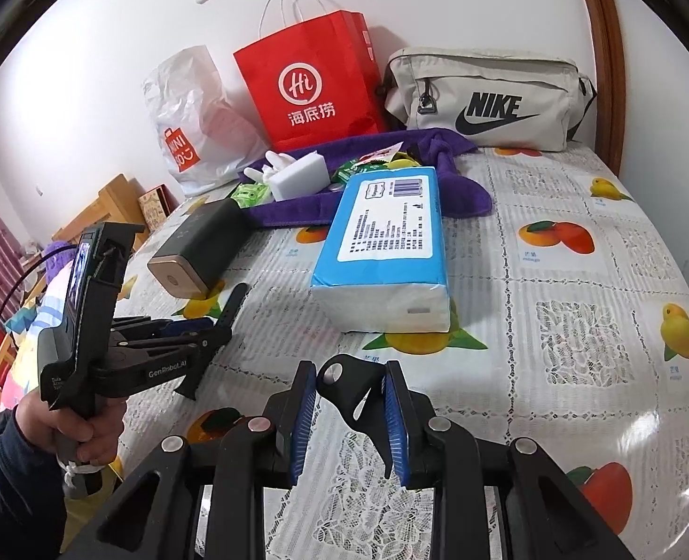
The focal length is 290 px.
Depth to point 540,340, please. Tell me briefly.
From the lens, point 540,340 is about 16.8 centimeters away.
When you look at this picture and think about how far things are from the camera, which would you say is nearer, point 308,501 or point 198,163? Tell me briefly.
In the depth comparison of point 308,501 and point 198,163, the closer one is point 308,501.
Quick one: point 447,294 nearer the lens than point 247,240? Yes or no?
yes
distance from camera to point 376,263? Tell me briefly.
The distance from the camera to point 376,263 is 18.5 centimeters.
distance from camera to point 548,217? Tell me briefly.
The depth of point 548,217 is 25.3 centimeters.
